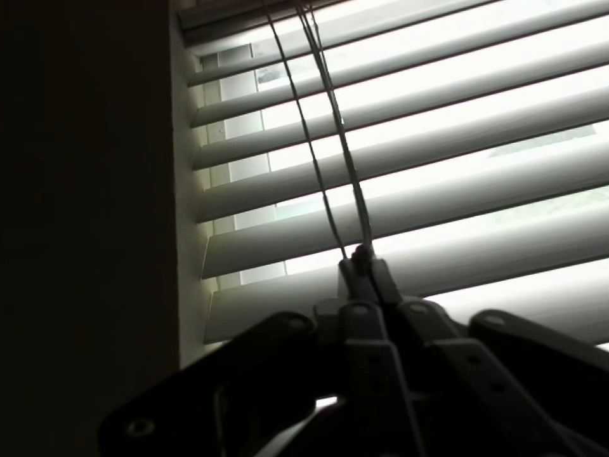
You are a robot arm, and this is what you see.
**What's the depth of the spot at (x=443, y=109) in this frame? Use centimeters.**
33.6 centimeters

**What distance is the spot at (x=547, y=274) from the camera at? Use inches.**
11.3 inches

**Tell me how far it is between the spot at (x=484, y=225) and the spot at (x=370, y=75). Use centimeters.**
14.1 centimeters

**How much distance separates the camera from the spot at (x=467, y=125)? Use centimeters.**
32.5 centimeters

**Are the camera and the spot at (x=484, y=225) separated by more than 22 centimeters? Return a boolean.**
true

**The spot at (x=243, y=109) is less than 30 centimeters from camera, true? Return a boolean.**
false

